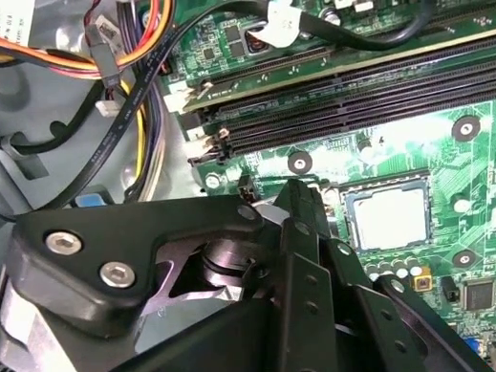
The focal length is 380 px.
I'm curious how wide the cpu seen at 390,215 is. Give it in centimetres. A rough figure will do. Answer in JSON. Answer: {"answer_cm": 4}
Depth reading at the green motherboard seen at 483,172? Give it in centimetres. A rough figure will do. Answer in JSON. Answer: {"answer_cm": 18}
